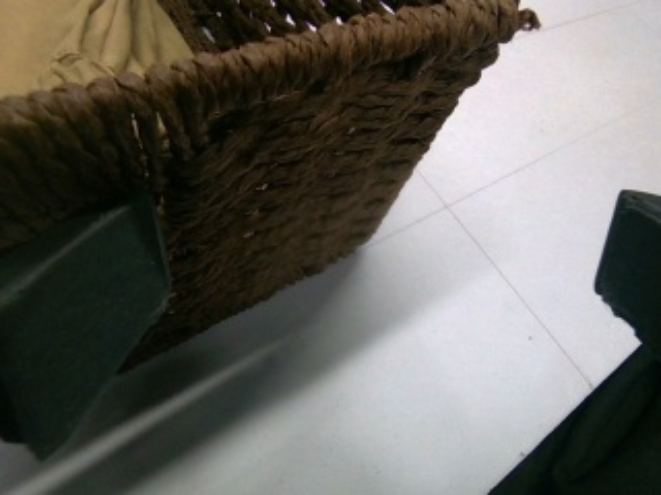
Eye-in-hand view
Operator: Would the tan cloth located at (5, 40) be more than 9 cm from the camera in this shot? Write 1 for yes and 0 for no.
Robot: 1
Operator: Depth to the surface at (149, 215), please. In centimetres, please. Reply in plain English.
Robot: About 7.0 cm from the camera.
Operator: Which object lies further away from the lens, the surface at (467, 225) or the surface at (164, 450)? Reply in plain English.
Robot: The surface at (467, 225) is more distant.
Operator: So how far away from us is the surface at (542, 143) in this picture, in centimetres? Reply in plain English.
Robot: Approximately 26.7 cm.
